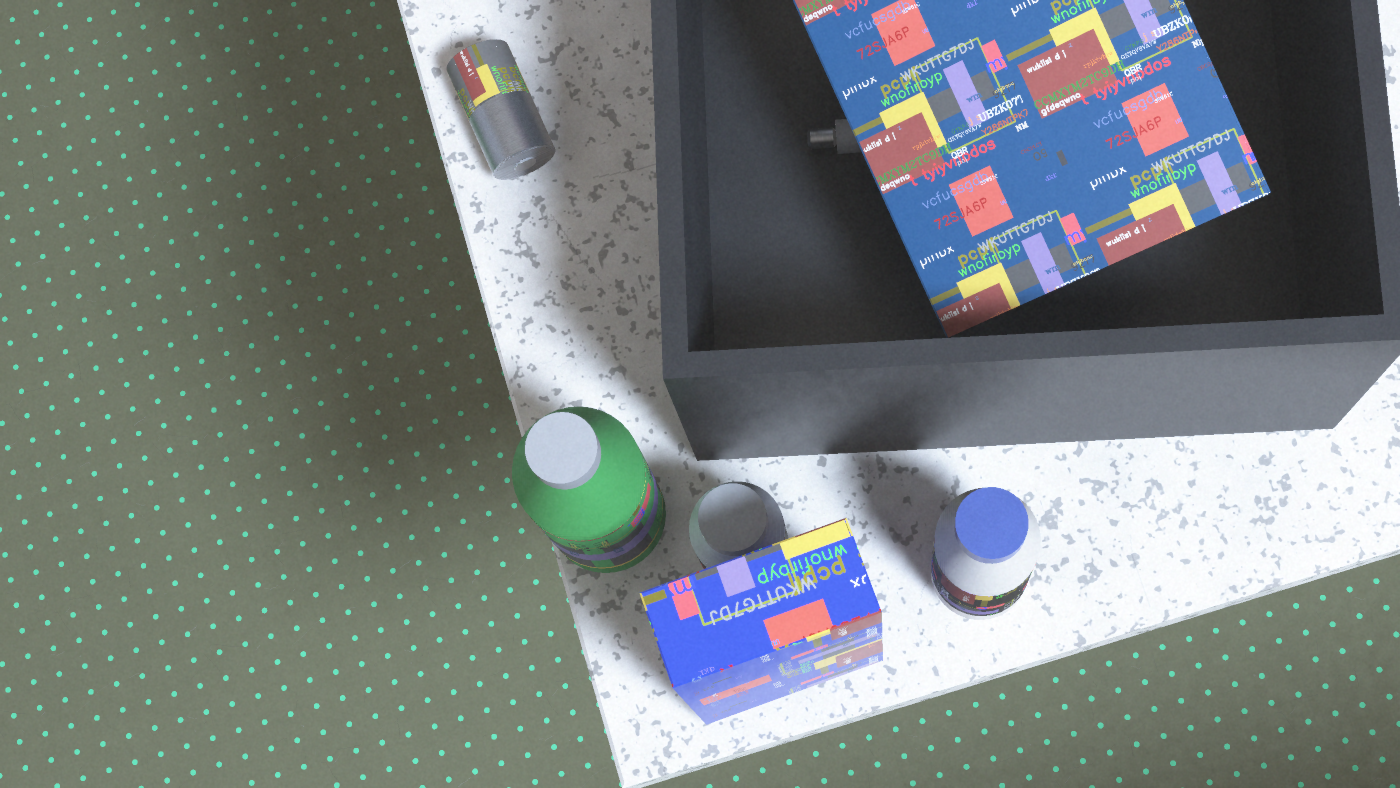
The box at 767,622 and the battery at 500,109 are 331 millimetres apart.
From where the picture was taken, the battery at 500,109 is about 1109 millimetres away.
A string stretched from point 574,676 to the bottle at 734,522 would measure 836 millimetres.
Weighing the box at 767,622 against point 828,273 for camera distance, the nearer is the box at 767,622.
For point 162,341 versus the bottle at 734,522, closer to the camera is the bottle at 734,522.
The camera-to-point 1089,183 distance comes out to 982 millimetres.
